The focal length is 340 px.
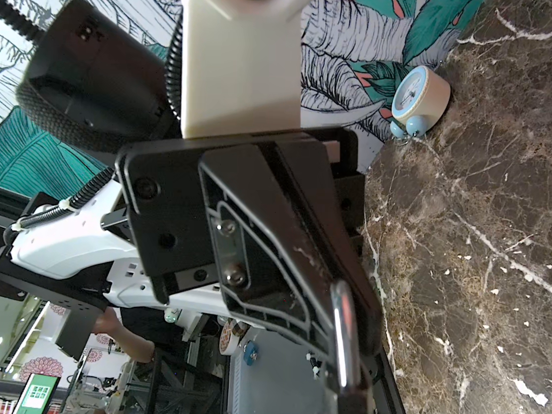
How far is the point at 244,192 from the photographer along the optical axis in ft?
0.37

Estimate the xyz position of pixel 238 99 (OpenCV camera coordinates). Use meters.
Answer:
(-0.013, -0.038, 0.140)

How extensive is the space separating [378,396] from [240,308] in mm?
346

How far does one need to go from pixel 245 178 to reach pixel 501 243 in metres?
0.32

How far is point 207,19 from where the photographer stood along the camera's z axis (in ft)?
0.40

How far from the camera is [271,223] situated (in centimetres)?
10.2

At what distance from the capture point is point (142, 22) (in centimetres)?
58.9

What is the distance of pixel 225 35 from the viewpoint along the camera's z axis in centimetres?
12.7

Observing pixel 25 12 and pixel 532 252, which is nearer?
pixel 532 252

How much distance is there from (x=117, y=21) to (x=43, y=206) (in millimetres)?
295

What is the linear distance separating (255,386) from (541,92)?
722 millimetres

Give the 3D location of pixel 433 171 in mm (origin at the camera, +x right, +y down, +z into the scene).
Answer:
(234, -50, 467)

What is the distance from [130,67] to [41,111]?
45mm

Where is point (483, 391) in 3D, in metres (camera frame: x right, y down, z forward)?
(0.197, 0.164, 0.272)

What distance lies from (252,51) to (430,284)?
1.166 ft

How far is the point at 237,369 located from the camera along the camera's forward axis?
2.848ft

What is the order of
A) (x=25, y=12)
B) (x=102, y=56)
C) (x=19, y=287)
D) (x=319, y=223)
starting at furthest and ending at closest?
(x=25, y=12) > (x=19, y=287) > (x=102, y=56) > (x=319, y=223)

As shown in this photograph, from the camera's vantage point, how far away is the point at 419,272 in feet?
1.35

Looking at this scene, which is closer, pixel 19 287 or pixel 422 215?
pixel 19 287

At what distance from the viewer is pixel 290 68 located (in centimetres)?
13.7

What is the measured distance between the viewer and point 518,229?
0.993ft

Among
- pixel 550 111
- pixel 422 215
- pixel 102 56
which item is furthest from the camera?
pixel 422 215

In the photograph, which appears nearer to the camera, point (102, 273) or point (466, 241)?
point (466, 241)
